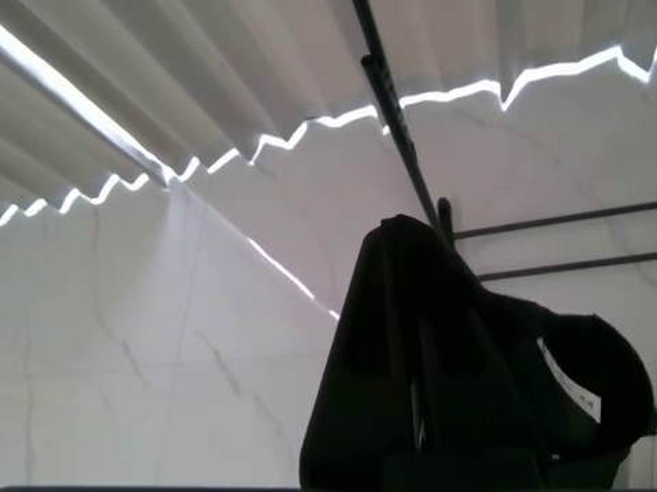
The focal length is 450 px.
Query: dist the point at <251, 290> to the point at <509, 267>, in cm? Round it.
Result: About 80 cm
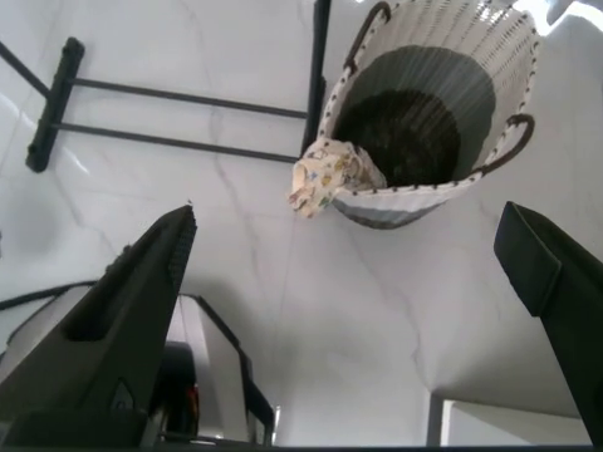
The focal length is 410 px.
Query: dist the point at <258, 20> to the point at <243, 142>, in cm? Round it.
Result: About 41 cm
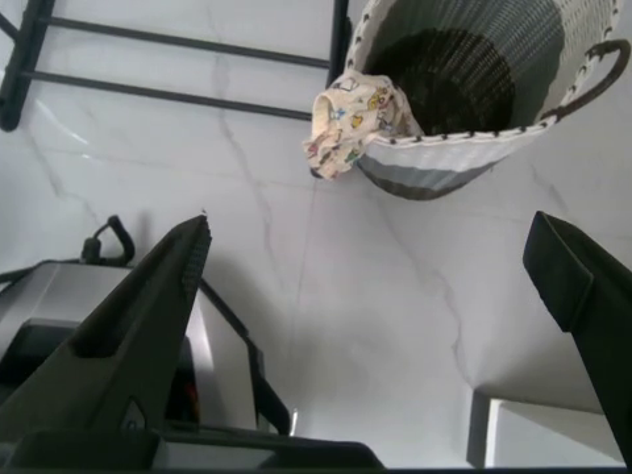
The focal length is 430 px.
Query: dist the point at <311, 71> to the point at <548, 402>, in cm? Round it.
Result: About 94 cm
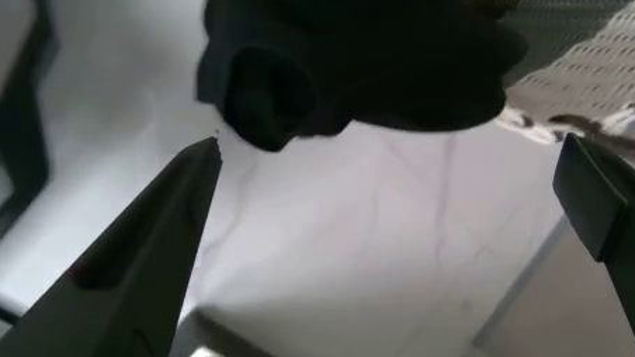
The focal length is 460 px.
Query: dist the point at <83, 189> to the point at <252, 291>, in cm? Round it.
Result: About 30 cm
